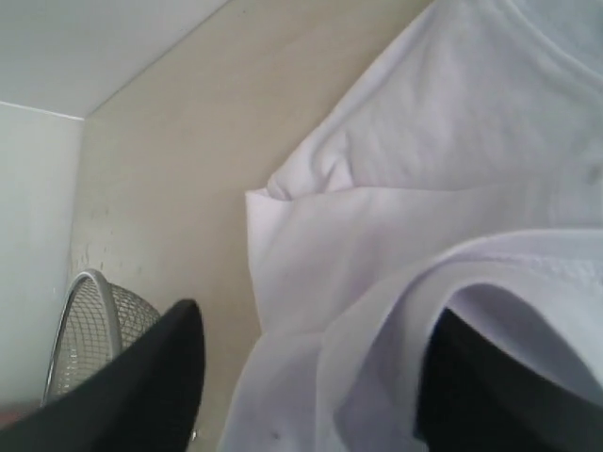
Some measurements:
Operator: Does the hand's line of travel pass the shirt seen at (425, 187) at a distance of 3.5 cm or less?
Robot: no
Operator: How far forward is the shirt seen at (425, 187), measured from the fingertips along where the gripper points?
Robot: 7.3 cm
